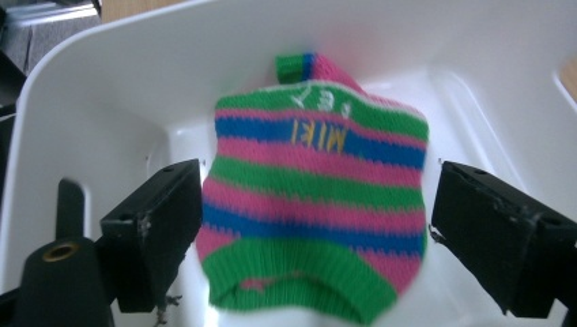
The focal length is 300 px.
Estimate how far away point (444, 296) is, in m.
0.184
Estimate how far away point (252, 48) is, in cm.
18.2
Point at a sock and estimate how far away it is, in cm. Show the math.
Position in the image: (310, 239)
Opposite edges: (304, 306), (330, 62)
Span in pixels = sqrt((330 - 304)^2 + (306 - 62)^2) = 245 px
True span ≈ 15.2 cm
Depth = focal length * true span / span in pixels = 300 * 15.2 / 245 = 18.6 cm
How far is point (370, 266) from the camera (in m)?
0.178
